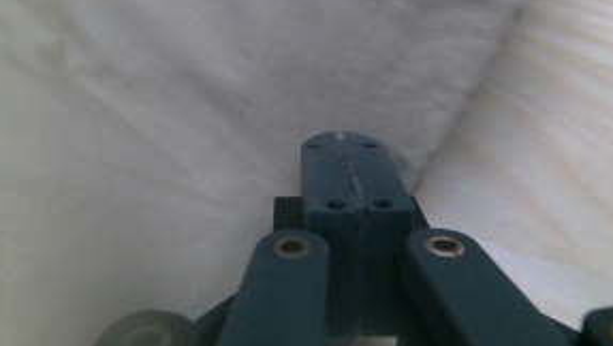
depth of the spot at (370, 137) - 10.9 centimeters
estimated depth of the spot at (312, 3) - 13.7 centimeters
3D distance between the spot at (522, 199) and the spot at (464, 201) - 1.4 centimeters
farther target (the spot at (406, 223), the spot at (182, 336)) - the spot at (406, 223)
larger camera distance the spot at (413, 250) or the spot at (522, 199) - the spot at (522, 199)
